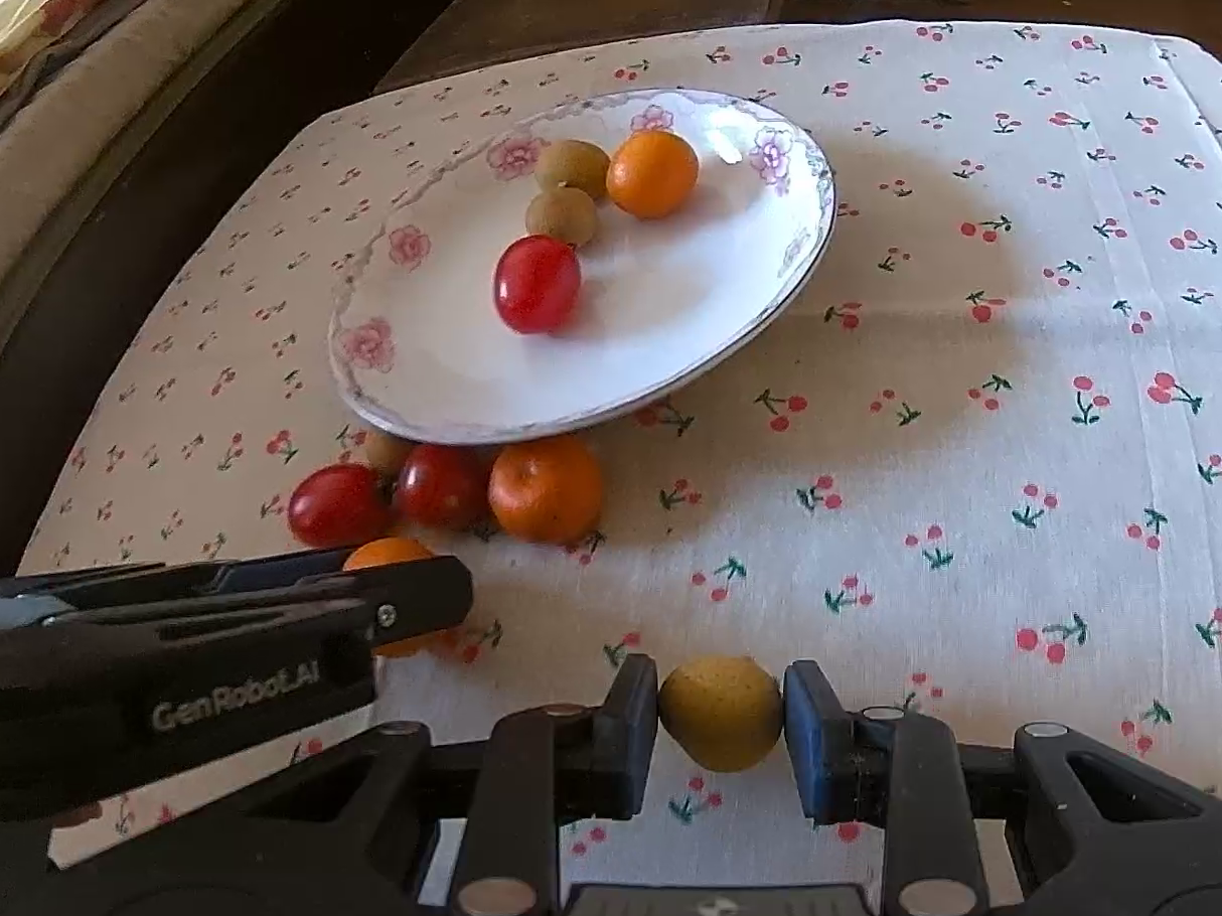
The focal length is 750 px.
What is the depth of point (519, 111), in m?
0.361
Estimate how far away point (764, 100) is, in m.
0.321
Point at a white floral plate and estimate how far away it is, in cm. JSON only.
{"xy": [677, 291], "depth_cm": 25.2}
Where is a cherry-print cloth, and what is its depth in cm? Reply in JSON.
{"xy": [1069, 445], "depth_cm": 20.0}
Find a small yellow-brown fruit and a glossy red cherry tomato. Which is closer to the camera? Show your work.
Small yellow-brown fruit: pixel (717, 705), depth ≈ 13.3 cm
Glossy red cherry tomato: pixel (538, 273), depth ≈ 23.6 cm
Compare the depths: 13.3 < 23.6
Answer: small yellow-brown fruit
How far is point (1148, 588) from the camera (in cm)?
17.5
